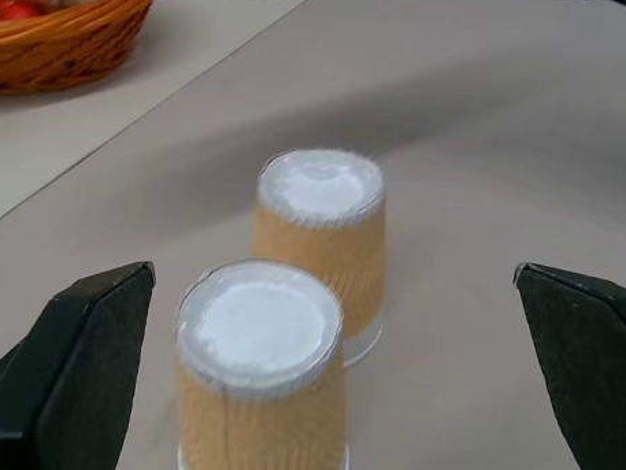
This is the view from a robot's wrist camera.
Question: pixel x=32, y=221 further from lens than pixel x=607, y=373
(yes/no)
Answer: yes

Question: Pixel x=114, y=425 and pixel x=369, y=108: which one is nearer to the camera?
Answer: pixel x=114, y=425

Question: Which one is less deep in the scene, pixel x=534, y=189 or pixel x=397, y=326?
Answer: pixel x=397, y=326

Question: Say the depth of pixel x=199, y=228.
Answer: 31.4cm

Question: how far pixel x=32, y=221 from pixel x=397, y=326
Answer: 22.4cm

